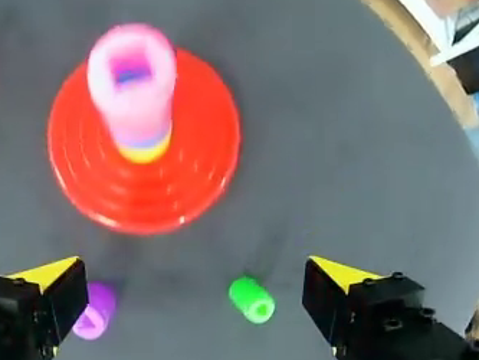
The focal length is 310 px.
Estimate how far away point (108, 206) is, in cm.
23.9
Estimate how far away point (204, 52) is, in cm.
29.2
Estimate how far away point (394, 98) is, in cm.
32.7
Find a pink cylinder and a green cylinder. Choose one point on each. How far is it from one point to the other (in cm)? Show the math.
Pink cylinder: pixel (131, 61), depth ≈ 11.7 cm
Green cylinder: pixel (253, 301), depth ≈ 22.2 cm
Difference in the image plane ≈ 16.9 cm
Depth difference = 22.2 - 11.7 = 10.5 cm
Distance = √(difference in the image plane² + depth difference²) = √(16.9² + 10.5²) = 19.9 cm
